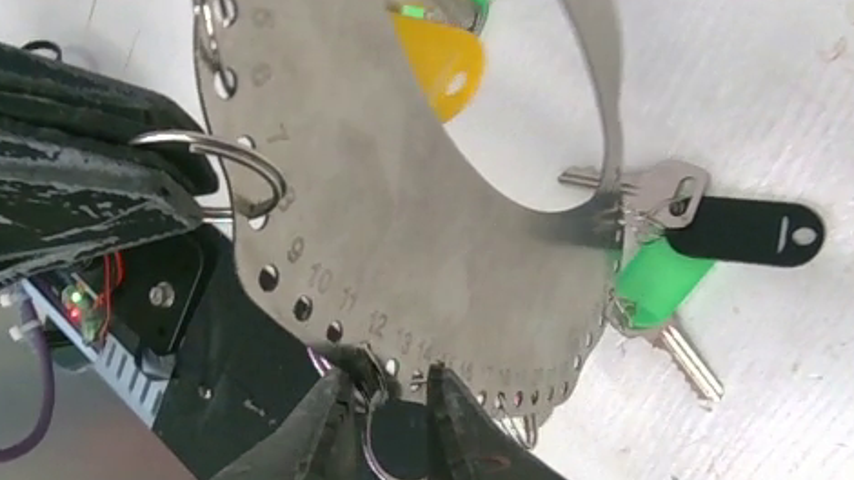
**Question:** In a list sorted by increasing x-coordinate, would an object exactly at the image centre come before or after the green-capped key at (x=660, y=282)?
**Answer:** Before

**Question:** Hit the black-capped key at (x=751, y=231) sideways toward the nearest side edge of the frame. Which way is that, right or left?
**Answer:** Right

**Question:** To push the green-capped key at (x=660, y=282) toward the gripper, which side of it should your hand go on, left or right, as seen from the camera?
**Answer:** Right

